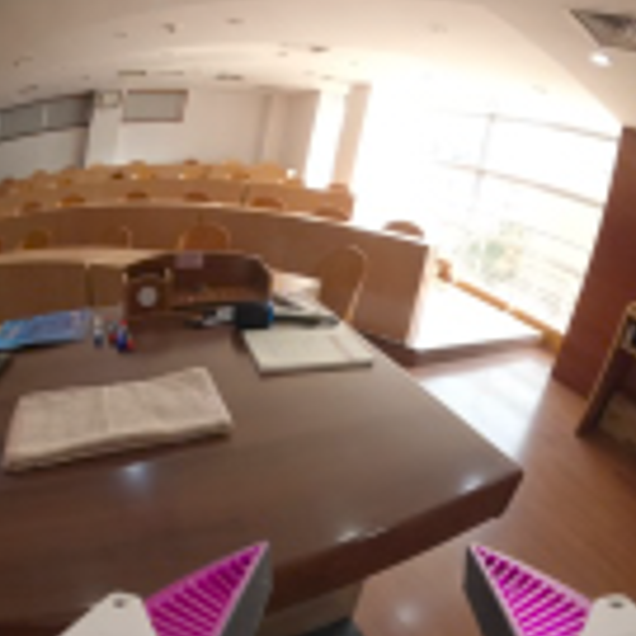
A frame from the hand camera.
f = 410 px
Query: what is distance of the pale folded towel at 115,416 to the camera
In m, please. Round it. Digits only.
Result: 0.6
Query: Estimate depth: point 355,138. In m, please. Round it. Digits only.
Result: 5.8
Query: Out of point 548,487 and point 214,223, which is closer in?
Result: point 548,487
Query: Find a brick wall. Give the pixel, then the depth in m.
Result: not in this picture
